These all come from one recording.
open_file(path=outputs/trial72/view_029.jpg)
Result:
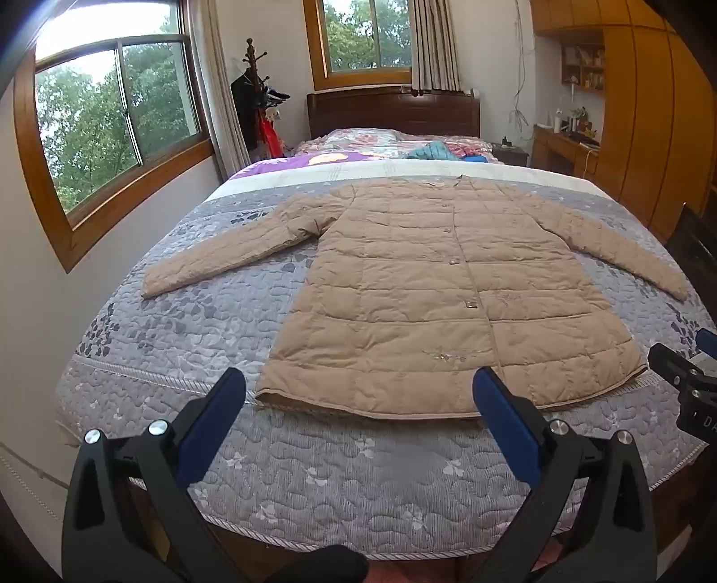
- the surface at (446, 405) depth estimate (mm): 235
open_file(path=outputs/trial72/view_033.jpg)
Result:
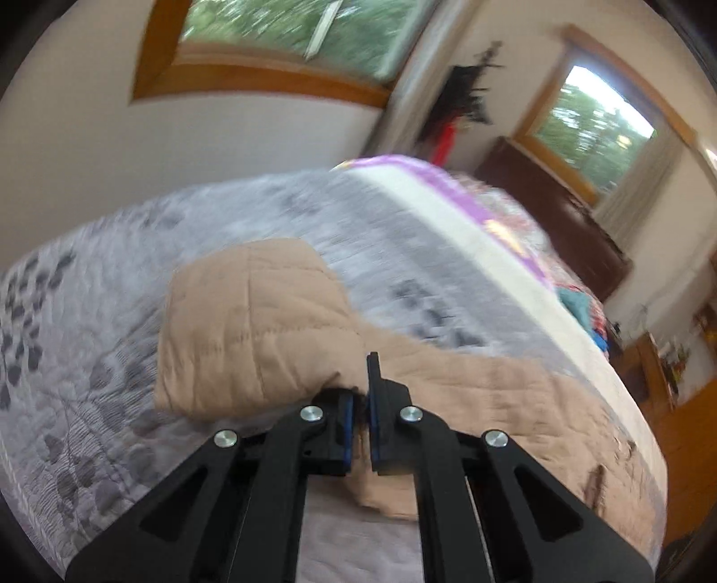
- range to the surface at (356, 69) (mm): 1162
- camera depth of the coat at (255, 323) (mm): 116
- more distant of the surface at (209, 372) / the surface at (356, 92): surface at (356, 92)
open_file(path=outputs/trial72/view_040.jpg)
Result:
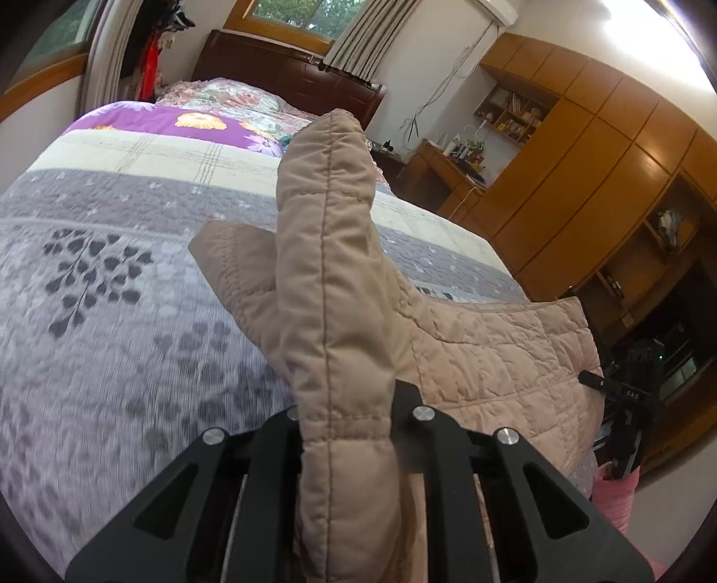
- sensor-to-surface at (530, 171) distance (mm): 1648
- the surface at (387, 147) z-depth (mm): 2592
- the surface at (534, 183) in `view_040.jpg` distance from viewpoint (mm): 1628
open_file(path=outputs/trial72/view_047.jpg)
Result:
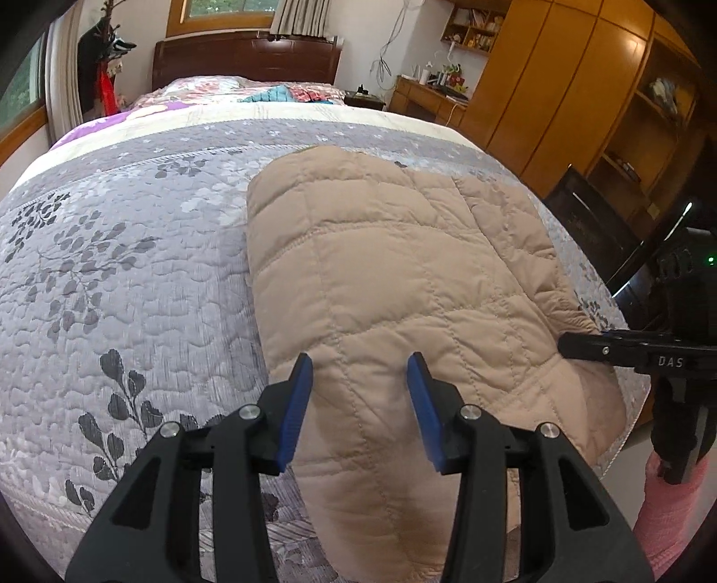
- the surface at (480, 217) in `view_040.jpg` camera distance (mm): 2055
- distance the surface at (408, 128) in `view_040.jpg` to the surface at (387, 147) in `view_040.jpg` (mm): 373
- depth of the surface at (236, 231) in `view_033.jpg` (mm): 273
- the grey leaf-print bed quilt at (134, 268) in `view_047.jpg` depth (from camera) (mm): 195
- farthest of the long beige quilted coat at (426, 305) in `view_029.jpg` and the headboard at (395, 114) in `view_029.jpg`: headboard
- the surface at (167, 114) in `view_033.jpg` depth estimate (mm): 599
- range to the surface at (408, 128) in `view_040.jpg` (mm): 2602
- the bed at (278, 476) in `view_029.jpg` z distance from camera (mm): 212
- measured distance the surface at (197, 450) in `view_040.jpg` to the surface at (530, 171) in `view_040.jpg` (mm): 2298
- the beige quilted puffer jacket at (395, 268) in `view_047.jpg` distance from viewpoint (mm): 154
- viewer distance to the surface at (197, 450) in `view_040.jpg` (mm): 62
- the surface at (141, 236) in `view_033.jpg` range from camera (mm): 216
